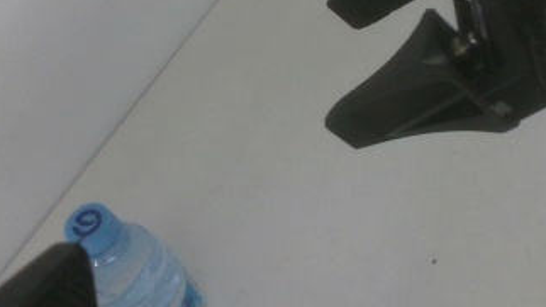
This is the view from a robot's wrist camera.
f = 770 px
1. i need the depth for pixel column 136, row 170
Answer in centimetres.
About 73.6 centimeters
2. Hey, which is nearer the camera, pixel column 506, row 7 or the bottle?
Pixel column 506, row 7
